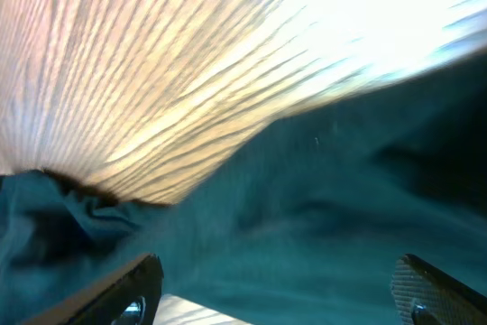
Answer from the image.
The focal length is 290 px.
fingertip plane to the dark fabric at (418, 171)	5.4 centimeters
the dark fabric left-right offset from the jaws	6.8 centimeters right
